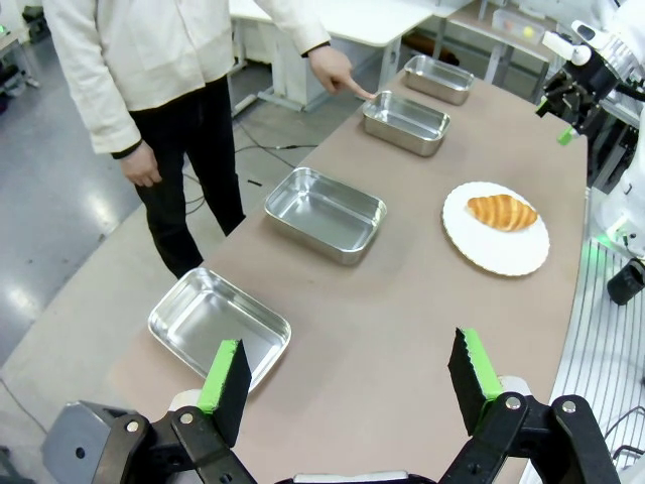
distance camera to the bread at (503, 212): 2.0 feet.
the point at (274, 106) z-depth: 7.8 feet.
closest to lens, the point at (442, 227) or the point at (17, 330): The point at (442, 227).
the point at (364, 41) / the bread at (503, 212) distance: 2.8 feet.
